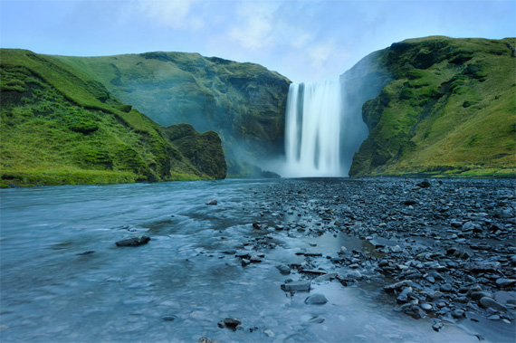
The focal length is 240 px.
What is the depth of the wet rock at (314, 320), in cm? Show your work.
Edge pixels: (306, 321), (324, 321)
Real size ≈ 28.9 cm
Apparent size = 324 - 306 = 18 px
Depth = focal length · real size / apparent size = 240 · 28.9 / 18 = 385.3 cm
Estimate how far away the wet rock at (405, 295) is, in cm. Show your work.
Edge pixels: (409, 286), (401, 302)
Real size ≈ 34.2 cm
Apparent size = √((409 - 401)² + (302 - 286)²) = 18 px
Depth = focal length · real size / apparent size = 240 · 34.2 / 18 = 456.0 cm
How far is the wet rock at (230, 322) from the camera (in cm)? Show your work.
Edge pixels: (218, 322), (240, 325)
Real size ≈ 35.7 cm
Apparent size = √((240 - 218)² + (325 - 322)²) = 22 px
Depth = focal length · real size / apparent size = 240 · 35.7 / 22 = 389.5 cm
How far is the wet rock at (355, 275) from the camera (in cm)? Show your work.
Edge pixels: (346, 274), (363, 277)
Real size ≈ 41.2 cm
Apparent size = √((363 - 346)² + (277 - 274)²) = 17 px
Depth = focal length · real size / apparent size = 240 · 41.2 / 17 = 581.6 cm
